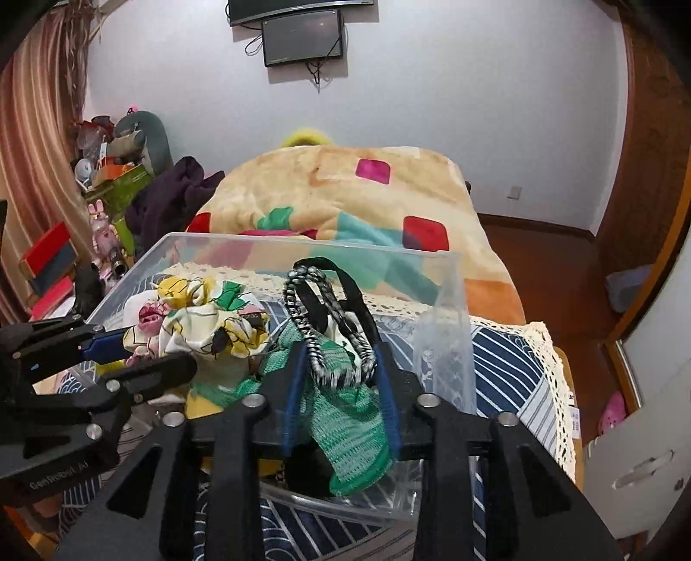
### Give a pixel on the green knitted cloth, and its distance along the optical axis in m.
[350, 427], 0.098 m

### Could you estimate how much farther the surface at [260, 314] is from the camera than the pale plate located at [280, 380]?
Not visible.

